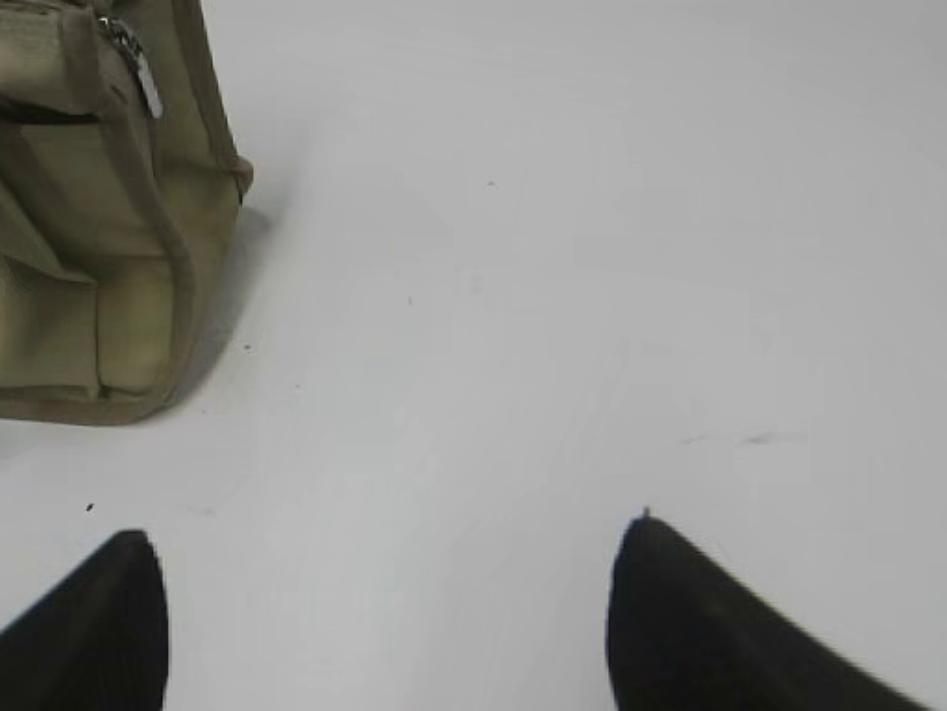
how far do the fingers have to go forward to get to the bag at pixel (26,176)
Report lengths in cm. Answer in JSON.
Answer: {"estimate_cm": 22.2}
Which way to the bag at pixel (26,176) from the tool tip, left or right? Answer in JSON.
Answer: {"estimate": "left"}
